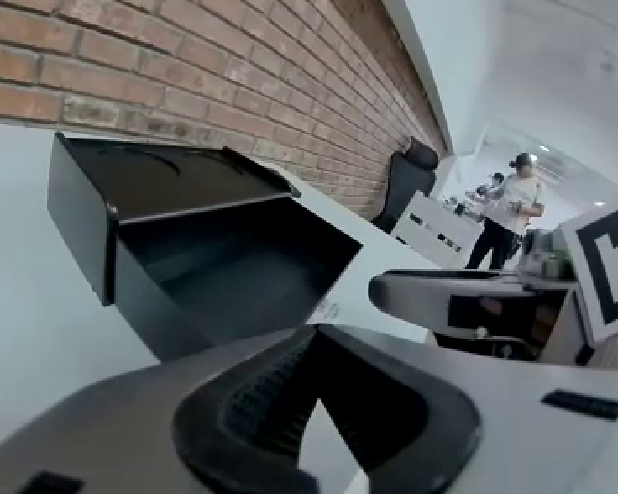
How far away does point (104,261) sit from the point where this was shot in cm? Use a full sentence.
The range from the camera to point (104,261) is 13.8cm.
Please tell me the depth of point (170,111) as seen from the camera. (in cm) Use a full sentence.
The depth of point (170,111) is 44.2cm.
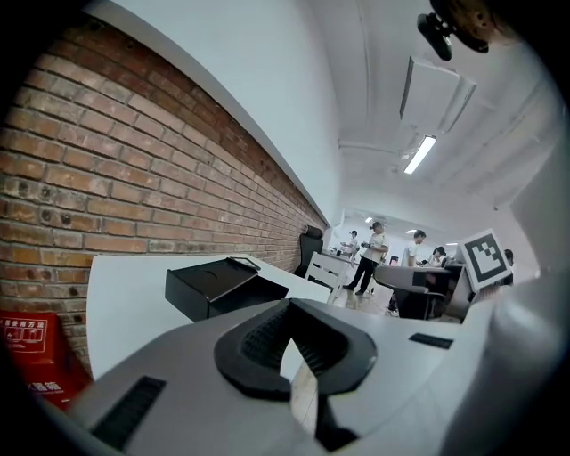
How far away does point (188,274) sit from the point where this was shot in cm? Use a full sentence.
The range from the camera to point (188,274) is 27.1cm.
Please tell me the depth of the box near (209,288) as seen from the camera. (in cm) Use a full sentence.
The depth of the box near (209,288) is 25.9cm.
